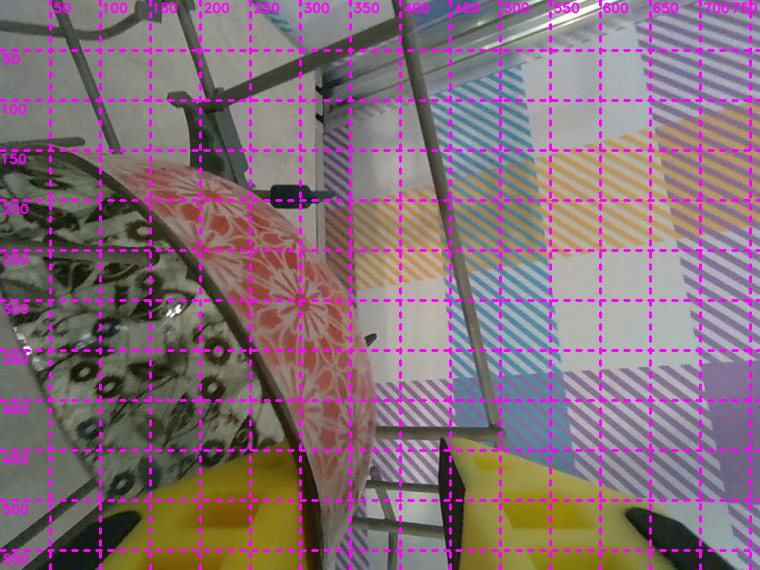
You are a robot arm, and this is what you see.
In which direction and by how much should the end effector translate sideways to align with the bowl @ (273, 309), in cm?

Left by 1.7 cm

